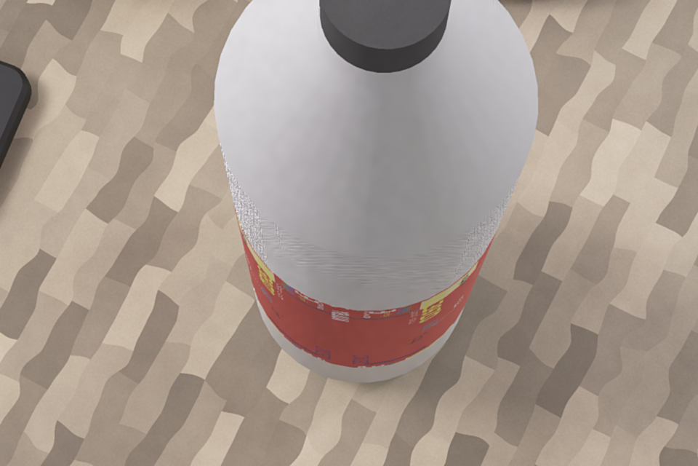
- proximity winner the surface at (x=518, y=164) vs the surface at (x=259, y=281): the surface at (x=518, y=164)
- more distant of the surface at (x=334, y=436) / the surface at (x=481, y=26): the surface at (x=334, y=436)
- the surface at (x=70, y=208) ↔ the bottle at (x=371, y=168) distance: 29 centimetres
- the bottle at (x=371, y=168) distance from lens: 40 centimetres
- closest between the surface at (x=424, y=349) and the surface at (x=502, y=98): the surface at (x=502, y=98)
